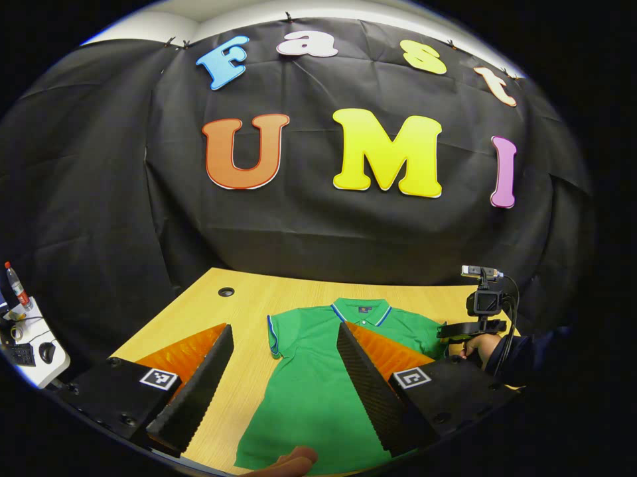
(1) What's the depth of the shirt at pixel (318, 391) in this frame? A rough figure will do.
Solution: 30 centimetres
(2) Which has the lower depth value, the spot at (327, 363) or the spot at (406, 163)?
Solution: the spot at (327, 363)
(3) Quick one: depth of the spot at (125, 308)? A rough figure will do.
Solution: 53 centimetres
(4) If I'm looking through this camera, how far away is the spot at (446, 254)? A rough figure will do.
Solution: 63 centimetres
(5) Can you tell how far the spot at (231, 367) is from the camera? A rough figure will do.
Solution: 33 centimetres
